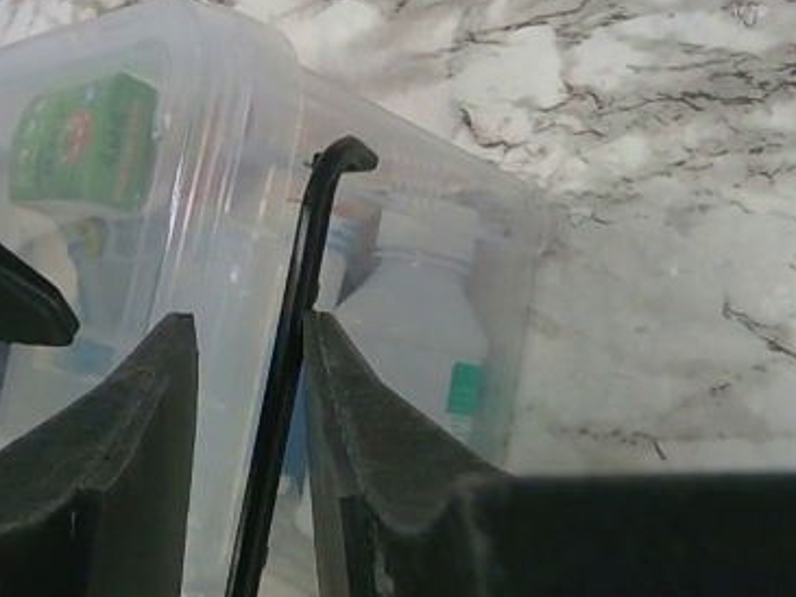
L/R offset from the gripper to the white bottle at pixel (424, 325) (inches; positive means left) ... -2.0
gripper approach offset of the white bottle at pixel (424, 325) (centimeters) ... 6.4
